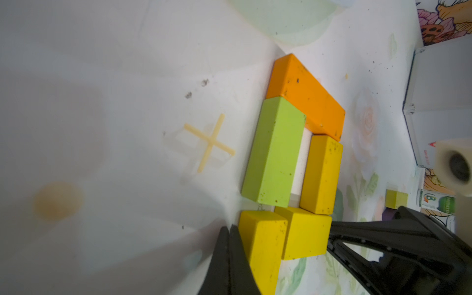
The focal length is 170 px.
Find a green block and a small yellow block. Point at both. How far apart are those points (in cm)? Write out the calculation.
Green block: pixel (281, 124), depth ~ 10.1 cm
Small yellow block: pixel (263, 226), depth ~ 9.6 cm
Gap across the image ~ 5.7 cm
Depth gap = 10.1 - 9.6 = 0.5 cm
Distance = sqrt(gap across the image**2 + depth gap**2) = sqrt(5.7**2 + 0.5**2) = 5.7 cm
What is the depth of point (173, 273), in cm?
8.1
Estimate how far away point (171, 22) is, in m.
0.075
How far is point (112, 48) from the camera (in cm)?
6.4
